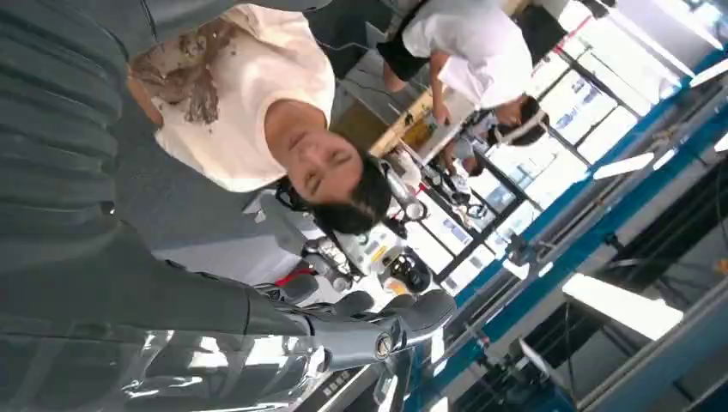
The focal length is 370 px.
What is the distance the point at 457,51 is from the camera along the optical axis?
1766mm

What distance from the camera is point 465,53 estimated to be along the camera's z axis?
173.3cm

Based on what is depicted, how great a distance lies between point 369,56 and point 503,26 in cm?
134.9

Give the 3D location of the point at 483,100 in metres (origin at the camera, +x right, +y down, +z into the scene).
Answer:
(0.570, -0.516, 1.771)

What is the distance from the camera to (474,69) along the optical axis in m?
1.738

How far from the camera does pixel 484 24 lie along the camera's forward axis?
1.661 metres

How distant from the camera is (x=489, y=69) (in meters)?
1.678

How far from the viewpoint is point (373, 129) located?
2689mm

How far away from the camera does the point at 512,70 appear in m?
1.681

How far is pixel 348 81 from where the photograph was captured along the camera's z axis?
281.3cm

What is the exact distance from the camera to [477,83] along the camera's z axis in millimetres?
1754

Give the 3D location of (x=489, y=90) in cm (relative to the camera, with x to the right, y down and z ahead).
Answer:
(58.3, -55.0, 172.3)

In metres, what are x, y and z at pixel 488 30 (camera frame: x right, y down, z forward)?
(0.557, -0.800, 1.655)

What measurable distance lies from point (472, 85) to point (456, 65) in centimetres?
12.6
